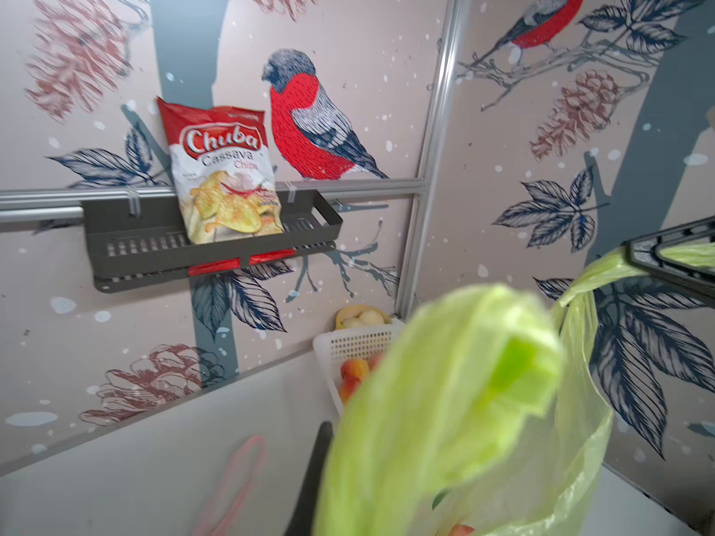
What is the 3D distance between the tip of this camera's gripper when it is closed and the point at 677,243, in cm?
22.6

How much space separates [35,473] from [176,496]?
0.785ft

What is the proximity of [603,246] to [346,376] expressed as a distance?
58.6cm

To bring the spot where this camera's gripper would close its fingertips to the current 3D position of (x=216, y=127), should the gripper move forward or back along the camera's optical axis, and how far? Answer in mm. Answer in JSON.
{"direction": "forward", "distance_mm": 398}

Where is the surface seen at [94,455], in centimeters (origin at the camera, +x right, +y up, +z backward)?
(-46.5, -30.9, -49.8)

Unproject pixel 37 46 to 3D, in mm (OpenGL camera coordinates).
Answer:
(-423, 274, -355)

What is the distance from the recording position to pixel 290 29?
0.558m

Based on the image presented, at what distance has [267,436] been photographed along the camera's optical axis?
58.3 cm

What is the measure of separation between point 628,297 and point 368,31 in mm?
739

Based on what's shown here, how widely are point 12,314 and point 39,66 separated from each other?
1.153ft

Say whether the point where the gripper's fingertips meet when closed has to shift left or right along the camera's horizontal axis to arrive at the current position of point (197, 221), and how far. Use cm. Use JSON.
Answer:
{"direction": "left", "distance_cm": 24.1}

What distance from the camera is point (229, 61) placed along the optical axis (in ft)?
1.674

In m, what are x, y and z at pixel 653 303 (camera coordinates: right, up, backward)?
(0.546, -0.060, -0.611)

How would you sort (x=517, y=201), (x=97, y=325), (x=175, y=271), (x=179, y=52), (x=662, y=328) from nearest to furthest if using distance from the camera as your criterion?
(x=175, y=271), (x=179, y=52), (x=97, y=325), (x=662, y=328), (x=517, y=201)

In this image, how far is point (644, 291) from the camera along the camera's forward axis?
61.7cm

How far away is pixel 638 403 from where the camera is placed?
656mm

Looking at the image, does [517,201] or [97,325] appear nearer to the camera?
[97,325]

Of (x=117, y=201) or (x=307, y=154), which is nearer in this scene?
(x=117, y=201)

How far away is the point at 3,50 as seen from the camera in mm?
338

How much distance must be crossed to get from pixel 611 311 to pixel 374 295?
581mm

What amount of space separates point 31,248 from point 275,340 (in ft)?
1.686

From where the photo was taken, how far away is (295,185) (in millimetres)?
610

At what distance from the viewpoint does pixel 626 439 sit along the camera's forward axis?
68.3 centimetres

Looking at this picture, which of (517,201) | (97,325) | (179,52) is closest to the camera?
(179,52)

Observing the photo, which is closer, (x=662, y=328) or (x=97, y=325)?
(x=97, y=325)

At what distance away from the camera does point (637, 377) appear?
649 millimetres

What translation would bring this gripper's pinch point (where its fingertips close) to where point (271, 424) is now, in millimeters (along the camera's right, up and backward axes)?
(-169, -249, -512)
